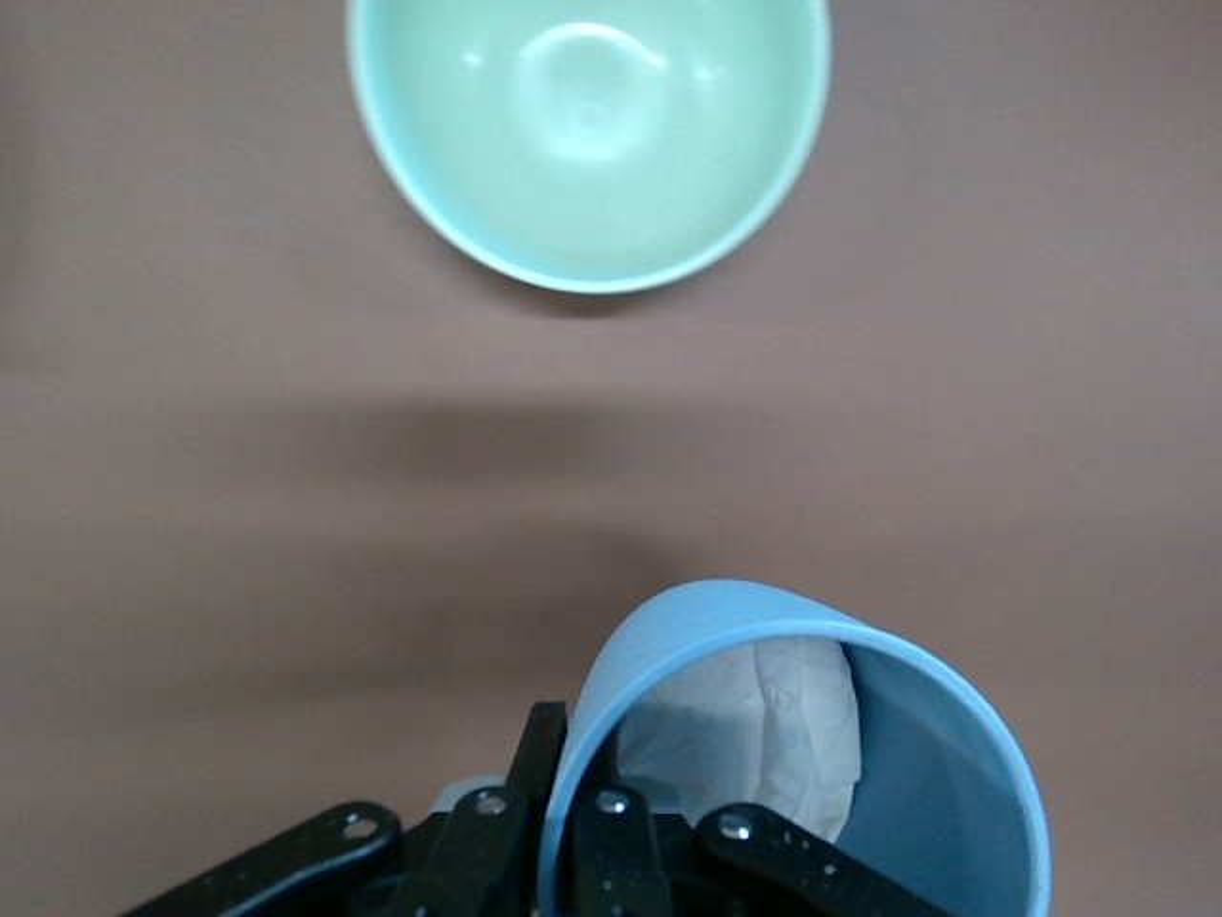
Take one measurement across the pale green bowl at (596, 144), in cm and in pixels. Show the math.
Actual size ≈ 12.7 cm
Opposite edges: (375, 146), (810, 146)
Size in the image = 810 - 375 = 435 px
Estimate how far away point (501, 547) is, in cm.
28.7
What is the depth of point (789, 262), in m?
0.280
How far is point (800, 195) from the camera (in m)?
0.276
